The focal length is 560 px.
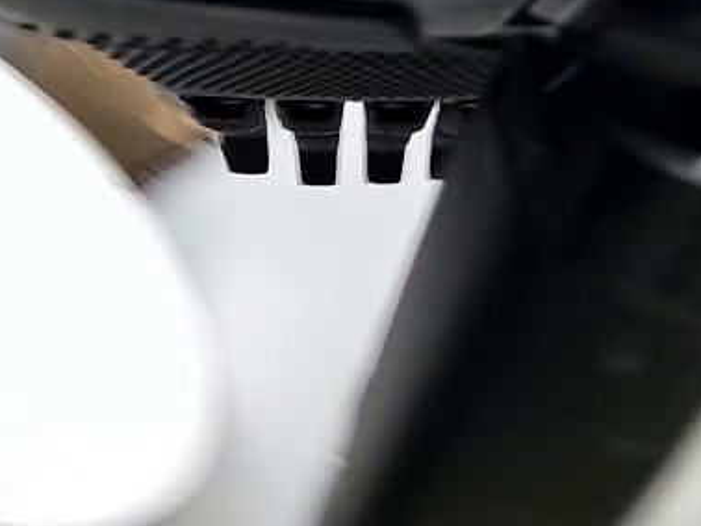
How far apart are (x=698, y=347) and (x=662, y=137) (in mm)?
48

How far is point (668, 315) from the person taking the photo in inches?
4.15

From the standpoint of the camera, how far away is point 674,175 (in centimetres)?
9.2

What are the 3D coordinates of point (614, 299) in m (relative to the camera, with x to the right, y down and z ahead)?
(0.049, 0.007, 0.104)

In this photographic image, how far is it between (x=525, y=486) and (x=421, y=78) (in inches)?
3.35

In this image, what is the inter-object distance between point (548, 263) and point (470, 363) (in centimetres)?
2.4

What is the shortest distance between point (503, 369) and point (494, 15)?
0.076 metres

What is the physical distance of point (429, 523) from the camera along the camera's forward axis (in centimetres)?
9.1

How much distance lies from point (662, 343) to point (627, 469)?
0.091ft

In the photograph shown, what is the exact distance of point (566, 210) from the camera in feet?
0.320

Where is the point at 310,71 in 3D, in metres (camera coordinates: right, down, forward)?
(-0.004, -0.022, 0.062)

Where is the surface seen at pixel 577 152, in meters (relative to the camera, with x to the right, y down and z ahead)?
(0.038, -0.018, 0.092)

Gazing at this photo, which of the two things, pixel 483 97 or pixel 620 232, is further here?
pixel 620 232

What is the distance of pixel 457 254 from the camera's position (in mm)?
108

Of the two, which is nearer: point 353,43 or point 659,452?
point 353,43

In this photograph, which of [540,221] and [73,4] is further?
[540,221]

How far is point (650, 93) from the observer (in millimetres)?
60

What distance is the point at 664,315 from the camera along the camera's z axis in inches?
4.15

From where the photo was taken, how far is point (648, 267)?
10.0cm

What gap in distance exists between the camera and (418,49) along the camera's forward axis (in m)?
0.053
